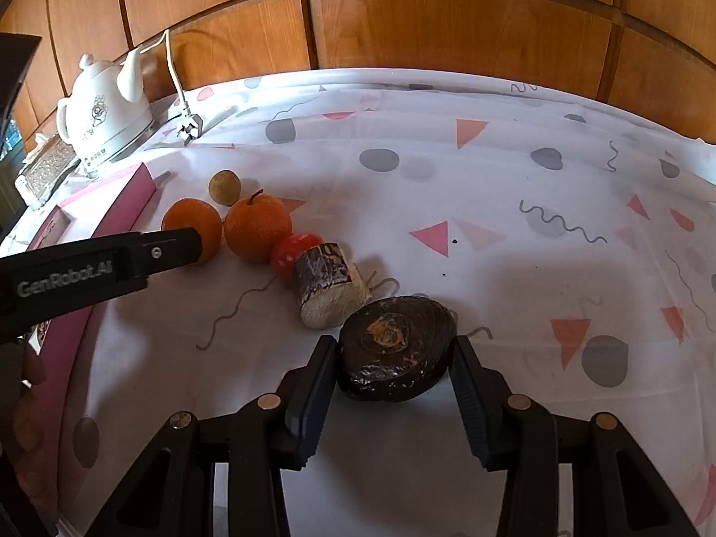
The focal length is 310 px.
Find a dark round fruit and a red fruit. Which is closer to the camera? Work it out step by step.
Dark round fruit: pixel (397, 354), depth ≈ 10.3 cm
Red fruit: pixel (292, 250), depth ≈ 14.5 cm
Depths: 10.3 < 14.5
Closer to the camera: dark round fruit
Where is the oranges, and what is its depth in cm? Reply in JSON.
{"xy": [257, 227], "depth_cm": 15.2}
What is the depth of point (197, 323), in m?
0.14
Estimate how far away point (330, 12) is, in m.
0.28
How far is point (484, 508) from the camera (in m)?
0.08
